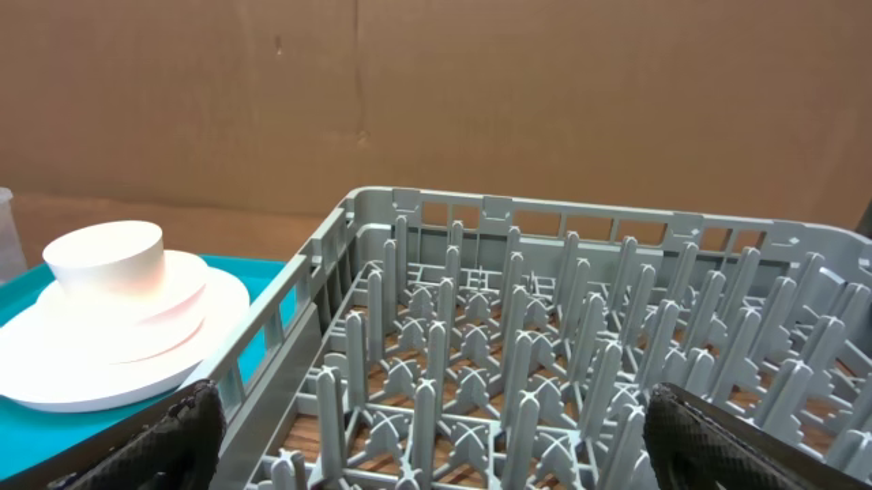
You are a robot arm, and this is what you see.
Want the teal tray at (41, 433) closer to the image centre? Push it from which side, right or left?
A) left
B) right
A)
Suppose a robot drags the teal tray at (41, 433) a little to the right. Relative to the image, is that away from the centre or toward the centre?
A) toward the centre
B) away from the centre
A)
